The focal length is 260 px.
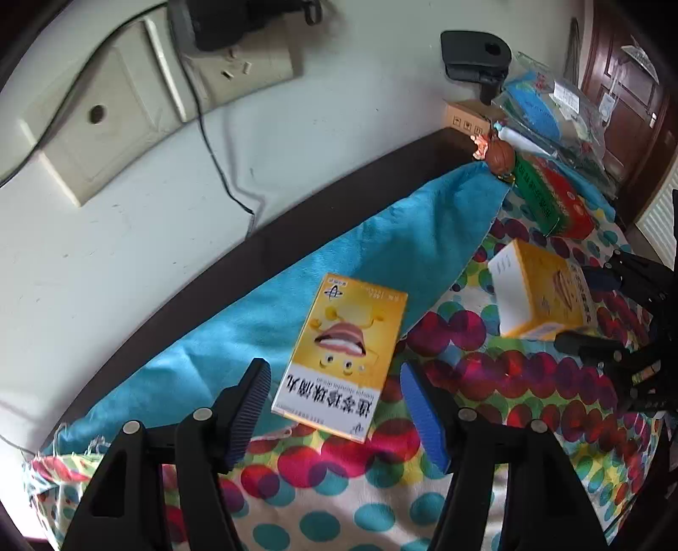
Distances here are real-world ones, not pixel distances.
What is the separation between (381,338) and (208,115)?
0.176m

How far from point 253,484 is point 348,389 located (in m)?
0.093

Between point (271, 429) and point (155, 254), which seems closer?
point (271, 429)

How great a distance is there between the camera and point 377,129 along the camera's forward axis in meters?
0.238

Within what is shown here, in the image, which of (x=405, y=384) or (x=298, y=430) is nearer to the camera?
(x=405, y=384)

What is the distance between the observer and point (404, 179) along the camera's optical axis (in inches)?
9.55

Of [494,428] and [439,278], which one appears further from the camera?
[439,278]

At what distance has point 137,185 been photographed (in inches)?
4.84

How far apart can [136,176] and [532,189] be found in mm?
348

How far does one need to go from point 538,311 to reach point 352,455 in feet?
0.431

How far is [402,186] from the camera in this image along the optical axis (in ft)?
0.779

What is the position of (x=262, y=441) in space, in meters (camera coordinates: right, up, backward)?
(-0.046, -0.093, -0.140)

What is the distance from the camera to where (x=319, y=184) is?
243 millimetres

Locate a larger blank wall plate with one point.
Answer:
(98,115)

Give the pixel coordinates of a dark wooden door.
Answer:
(627, 98)

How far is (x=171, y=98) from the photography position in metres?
0.096

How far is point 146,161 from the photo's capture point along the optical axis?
0.118 metres

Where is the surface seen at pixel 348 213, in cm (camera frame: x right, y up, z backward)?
(1.2, 7.1, -22.5)

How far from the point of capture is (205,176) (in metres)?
0.159
